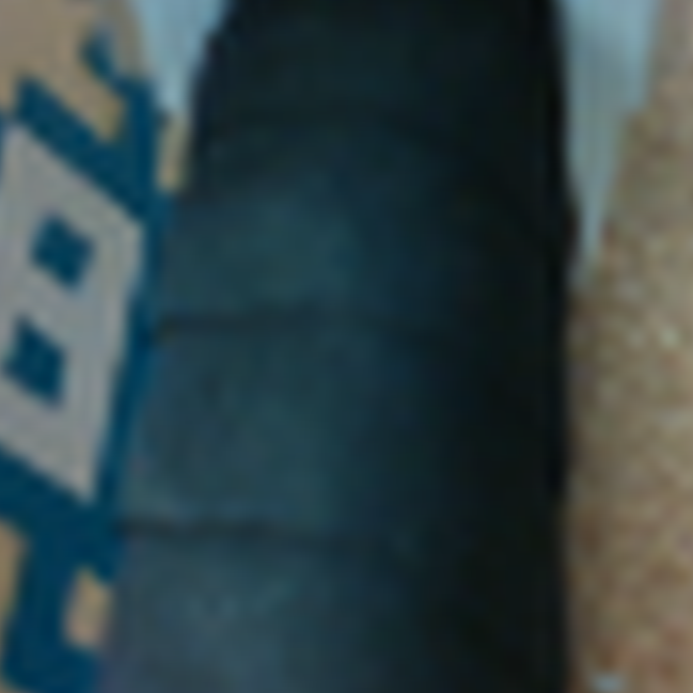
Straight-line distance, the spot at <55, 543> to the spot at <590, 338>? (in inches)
approximately 4.9 inches
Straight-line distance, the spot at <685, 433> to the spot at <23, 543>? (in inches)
approximately 4.8 inches
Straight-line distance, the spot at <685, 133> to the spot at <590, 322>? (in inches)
approximately 1.7 inches
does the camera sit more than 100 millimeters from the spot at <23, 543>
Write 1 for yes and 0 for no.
1
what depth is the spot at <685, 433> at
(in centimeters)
approximately 27.6 centimeters
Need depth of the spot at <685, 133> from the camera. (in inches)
approximately 12.1 inches
